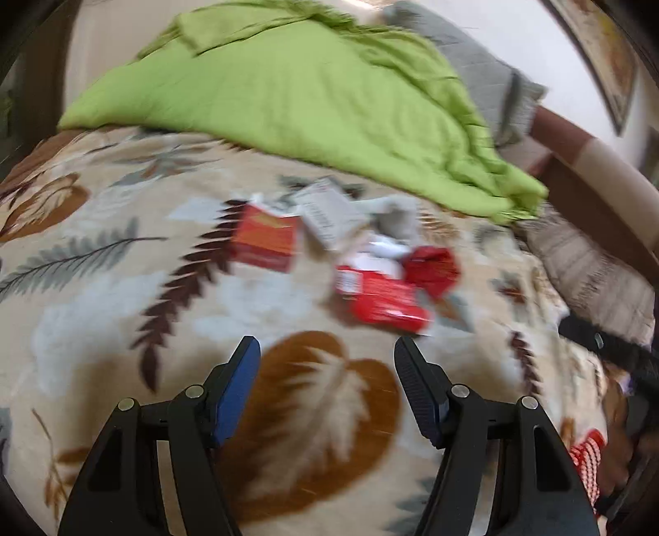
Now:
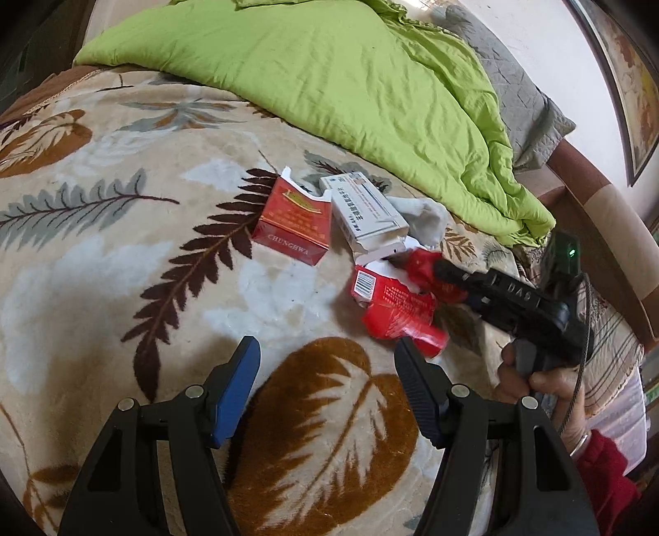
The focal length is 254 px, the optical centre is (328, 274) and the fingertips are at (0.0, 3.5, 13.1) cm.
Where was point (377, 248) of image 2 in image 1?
[349, 247]
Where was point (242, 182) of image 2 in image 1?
[218, 213]
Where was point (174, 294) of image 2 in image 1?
[170, 310]
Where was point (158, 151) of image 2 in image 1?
[146, 200]
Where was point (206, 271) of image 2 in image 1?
[195, 289]
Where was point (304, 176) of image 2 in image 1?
[278, 197]
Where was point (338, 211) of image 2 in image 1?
[310, 222]
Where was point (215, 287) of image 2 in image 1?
[203, 301]
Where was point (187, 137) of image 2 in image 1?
[168, 183]
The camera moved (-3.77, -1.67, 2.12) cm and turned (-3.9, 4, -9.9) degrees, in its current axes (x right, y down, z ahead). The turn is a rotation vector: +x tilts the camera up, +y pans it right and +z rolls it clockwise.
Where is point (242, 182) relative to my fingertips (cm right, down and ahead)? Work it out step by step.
In image 1: (218, 213)
Lens distortion: small
With the camera's turn undone = (218, 213) rotated by (3.9, -4, 9.9) degrees = (208, 171)
Shift in x = 208 - 242 = -34 px
Pixels from centre = 208 - 328 = -120 px
Depth = (focal length * move right - pixels from centre * move ahead) / shift = (254 * (-3.77) - (-120) * 2.12) / (-34) = (-957.58 - (-254.4)) / (-34) = -703.18 / (-34) = 20.7 cm
Right of the camera: about -7.7 cm
Down from the camera: about -8.2 cm
From the fingertips = (right, down, depth) - fingertips = (-7.7, -8.2, 20.7) - (0.0, 3.5, 13.1) = (-7.7, -11.7, 7.6) cm
Would closing now pinch that exact spot? no
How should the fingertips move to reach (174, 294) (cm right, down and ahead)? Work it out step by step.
In image 1: (170, 310)
Lens distortion: too large to triangulate
Estimated depth: about 12.7 cm
Right of the camera: about -8.9 cm
Down from the camera: about 1.1 cm
From the fingertips = (right, down, depth) - fingertips = (-8.9, 1.1, 12.7) - (0.0, 3.5, 13.1) = (-8.9, -2.4, -0.4) cm
Would closing now pinch that exact spot? no
